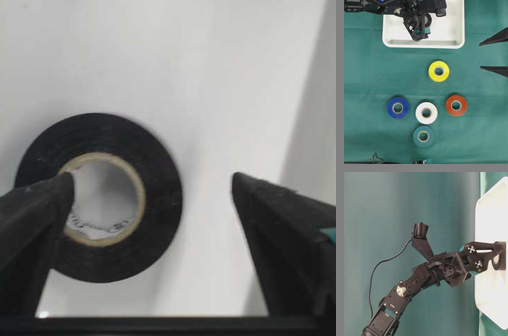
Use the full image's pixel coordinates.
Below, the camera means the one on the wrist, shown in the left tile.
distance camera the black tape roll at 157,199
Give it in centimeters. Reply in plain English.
The range from the camera to the black tape roll at 157,199 is 17.2 centimeters.
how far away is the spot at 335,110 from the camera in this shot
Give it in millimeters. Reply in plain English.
The range from the camera to the spot at 335,110 is 187 millimeters.
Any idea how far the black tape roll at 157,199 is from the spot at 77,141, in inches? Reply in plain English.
Measured in 3D, the distance from the black tape roll at 157,199 to the spot at 77,141 is 1.5 inches.
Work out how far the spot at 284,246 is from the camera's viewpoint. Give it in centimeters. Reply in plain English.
The spot at 284,246 has a depth from the camera of 11.9 centimeters.
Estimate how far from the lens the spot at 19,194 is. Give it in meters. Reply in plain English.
The spot at 19,194 appears at a camera distance of 0.130 meters.
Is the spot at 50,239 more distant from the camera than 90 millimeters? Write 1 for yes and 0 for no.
1
